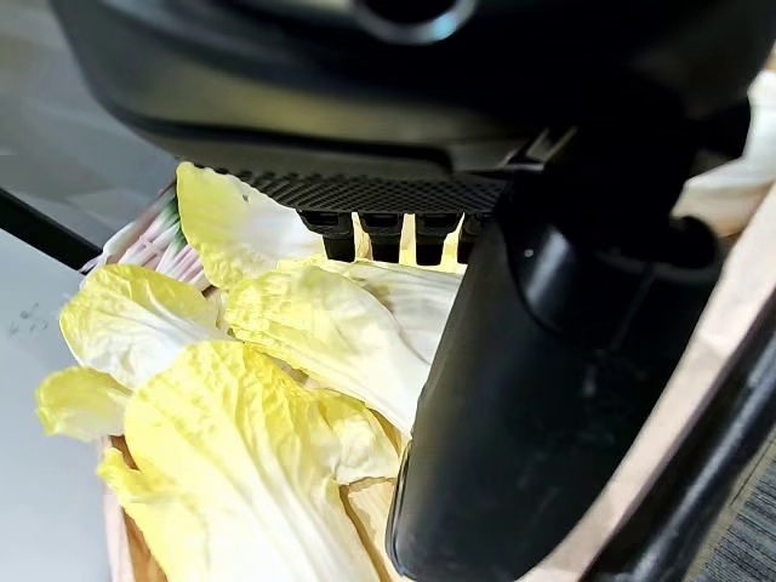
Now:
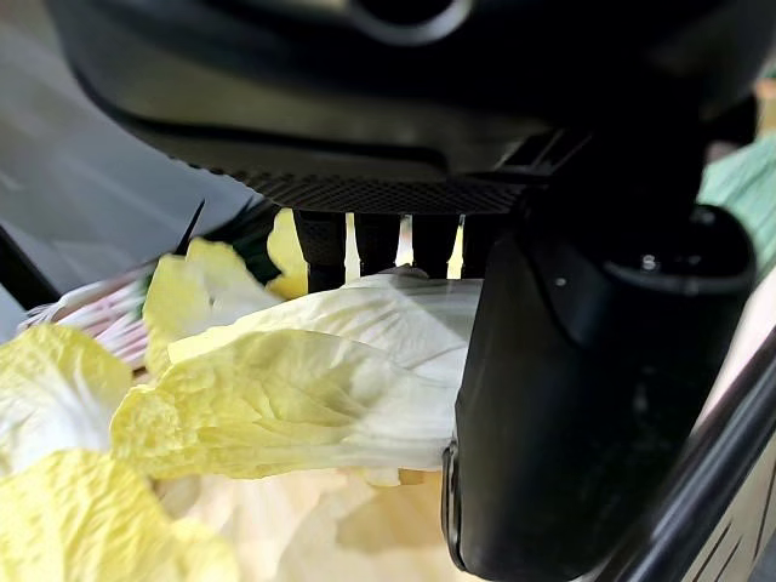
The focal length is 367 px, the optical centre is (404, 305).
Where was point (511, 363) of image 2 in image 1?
on the gripper
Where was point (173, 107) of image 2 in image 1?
on the gripper
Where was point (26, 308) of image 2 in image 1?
[77, 268]
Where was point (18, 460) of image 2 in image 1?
[138, 380]
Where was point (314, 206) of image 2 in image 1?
on the gripper
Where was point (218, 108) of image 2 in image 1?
on the gripper
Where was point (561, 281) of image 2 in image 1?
on the gripper
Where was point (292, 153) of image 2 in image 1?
on the gripper
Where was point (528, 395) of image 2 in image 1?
on the gripper
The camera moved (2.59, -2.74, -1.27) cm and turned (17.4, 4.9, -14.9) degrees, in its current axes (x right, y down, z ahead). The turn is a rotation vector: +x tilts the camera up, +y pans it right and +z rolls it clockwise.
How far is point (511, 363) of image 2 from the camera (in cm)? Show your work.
In image 1: it moves with the camera, so can't triangulate
Depth: about 6.4 cm
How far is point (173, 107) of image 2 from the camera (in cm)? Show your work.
In image 1: it moves with the camera, so can't triangulate
Depth: about 5.1 cm
